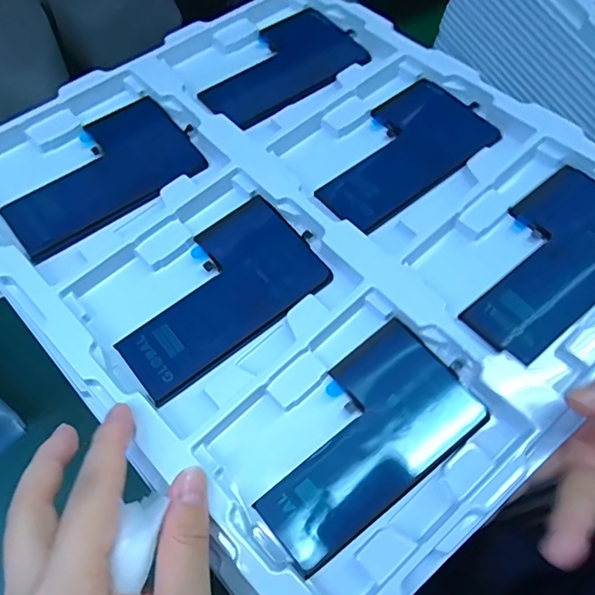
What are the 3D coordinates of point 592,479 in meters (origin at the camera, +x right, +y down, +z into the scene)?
(0.132, 0.082, 0.206)

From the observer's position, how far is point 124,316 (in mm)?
249

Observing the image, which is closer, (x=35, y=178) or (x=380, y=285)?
(x=380, y=285)

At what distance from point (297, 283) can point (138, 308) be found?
0.082 meters

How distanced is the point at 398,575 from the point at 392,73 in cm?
29.0

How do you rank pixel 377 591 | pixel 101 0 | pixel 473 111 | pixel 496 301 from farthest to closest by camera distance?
pixel 101 0 → pixel 473 111 → pixel 496 301 → pixel 377 591

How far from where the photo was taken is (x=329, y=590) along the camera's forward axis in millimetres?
189

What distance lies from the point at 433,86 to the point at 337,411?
0.709 ft

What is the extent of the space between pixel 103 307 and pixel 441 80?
24.0cm

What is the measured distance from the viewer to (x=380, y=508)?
8.01 inches

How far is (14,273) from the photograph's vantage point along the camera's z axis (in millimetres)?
244

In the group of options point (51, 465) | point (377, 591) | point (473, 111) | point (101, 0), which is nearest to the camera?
point (377, 591)

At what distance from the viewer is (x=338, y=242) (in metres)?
0.254

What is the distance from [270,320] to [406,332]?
67mm

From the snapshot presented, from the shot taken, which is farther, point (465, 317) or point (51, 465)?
point (465, 317)

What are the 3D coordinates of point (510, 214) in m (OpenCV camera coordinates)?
(0.113, -0.041, 0.268)

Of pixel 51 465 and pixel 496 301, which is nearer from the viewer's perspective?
pixel 51 465

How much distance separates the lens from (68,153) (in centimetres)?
29.3

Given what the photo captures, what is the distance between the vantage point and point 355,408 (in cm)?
22.1

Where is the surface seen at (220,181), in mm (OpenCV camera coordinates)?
(-42, -60, 282)

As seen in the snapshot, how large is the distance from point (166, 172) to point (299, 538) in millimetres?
206

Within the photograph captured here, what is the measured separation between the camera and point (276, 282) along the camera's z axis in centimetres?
25.2

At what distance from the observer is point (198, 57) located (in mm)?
344
